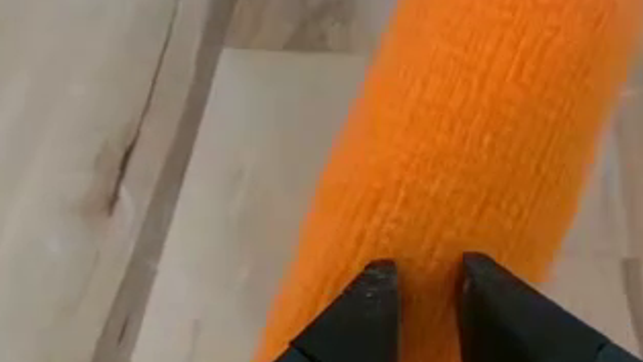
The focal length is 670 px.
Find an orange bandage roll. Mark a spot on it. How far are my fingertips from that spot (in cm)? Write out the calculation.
Where the fingertips would meet: at (431, 294), depth ≈ 11.0 cm
Orange bandage roll: at (453, 178), depth ≈ 11.3 cm
Ahead = object depth - fingertip depth = 11.3 - 11.0 = 0.3 cm
Right of the fingertips ≈ 0.4 cm
Down from the fingertips ≈ -1.9 cm
Total distance = sqrt(ahead^2 + right^2 + down^2) = sqrt(0.3^2 + 0.4^2 + (-1.9)^2) = 2.0 cm
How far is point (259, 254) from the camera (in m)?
0.170
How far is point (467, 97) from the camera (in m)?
0.114
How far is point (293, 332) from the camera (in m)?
0.118
